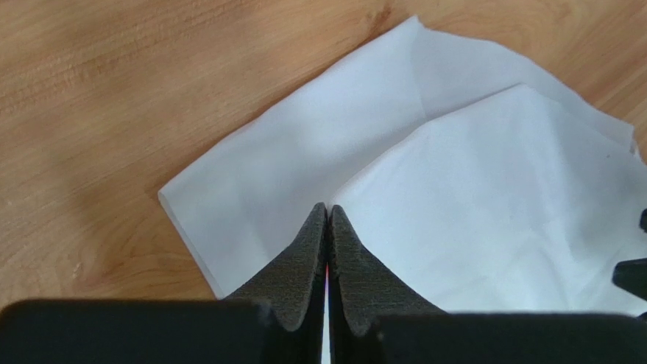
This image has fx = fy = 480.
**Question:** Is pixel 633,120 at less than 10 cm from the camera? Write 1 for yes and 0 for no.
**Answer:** 0

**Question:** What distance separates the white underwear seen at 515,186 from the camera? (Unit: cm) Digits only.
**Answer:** 22.6

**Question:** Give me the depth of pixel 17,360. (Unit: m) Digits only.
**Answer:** 0.032

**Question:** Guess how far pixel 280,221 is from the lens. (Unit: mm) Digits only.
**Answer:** 179

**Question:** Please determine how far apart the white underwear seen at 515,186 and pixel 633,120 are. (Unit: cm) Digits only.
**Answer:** 9.6

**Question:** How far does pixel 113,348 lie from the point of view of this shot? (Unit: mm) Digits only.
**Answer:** 33

